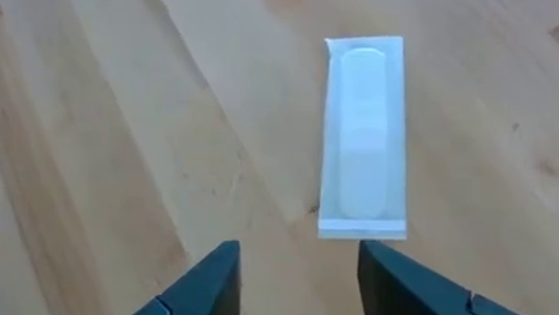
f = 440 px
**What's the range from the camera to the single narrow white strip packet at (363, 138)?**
Its depth is about 18.7cm.

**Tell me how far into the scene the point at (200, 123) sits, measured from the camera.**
The depth is 21.1cm.

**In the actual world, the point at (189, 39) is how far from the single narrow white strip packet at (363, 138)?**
Best guess: 10.4cm.

